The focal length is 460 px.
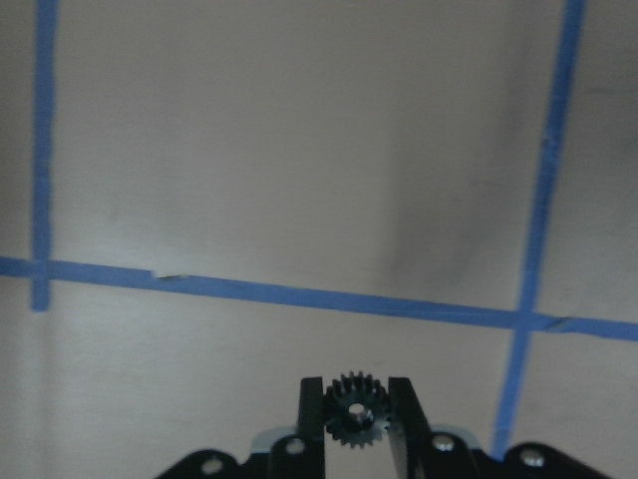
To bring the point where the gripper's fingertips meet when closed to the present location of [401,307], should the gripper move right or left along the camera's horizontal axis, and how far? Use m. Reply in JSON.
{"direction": "right", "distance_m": 0.030}

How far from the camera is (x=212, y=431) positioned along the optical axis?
0.247m

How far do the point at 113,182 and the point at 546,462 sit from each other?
208 mm

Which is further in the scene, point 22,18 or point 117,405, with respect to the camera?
point 117,405

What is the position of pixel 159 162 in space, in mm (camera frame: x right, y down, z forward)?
(-77, -37, 223)

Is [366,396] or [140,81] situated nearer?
[366,396]

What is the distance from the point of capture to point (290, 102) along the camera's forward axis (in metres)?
0.221

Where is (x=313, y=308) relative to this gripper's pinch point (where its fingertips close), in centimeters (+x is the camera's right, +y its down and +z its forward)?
(-1.6, -2.2, 7.8)

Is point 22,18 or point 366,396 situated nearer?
point 366,396

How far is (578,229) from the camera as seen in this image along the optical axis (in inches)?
9.30

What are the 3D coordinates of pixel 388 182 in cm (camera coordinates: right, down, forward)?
(3.3, -2.8, 22.9)

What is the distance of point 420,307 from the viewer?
24.0 cm

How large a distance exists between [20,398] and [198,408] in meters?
0.093

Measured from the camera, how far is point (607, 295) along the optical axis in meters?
0.243

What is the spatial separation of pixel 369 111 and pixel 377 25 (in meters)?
0.039

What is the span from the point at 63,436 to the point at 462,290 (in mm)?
223

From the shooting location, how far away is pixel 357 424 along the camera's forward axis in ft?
0.442

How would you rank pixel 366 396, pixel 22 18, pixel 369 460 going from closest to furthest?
pixel 366 396 → pixel 22 18 → pixel 369 460

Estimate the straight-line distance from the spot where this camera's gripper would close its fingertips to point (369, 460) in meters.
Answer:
0.111

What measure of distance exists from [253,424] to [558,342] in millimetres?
168

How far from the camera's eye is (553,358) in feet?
0.811

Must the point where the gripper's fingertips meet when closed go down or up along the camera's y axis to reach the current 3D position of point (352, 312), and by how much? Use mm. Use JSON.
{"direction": "up", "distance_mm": 20}

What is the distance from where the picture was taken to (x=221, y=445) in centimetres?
24.8

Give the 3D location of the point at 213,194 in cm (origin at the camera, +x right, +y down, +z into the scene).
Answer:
(-5.2, -2.2, 22.6)

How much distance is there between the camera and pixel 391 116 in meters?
0.224

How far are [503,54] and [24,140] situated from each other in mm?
232

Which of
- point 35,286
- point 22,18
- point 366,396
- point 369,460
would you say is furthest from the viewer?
point 369,460
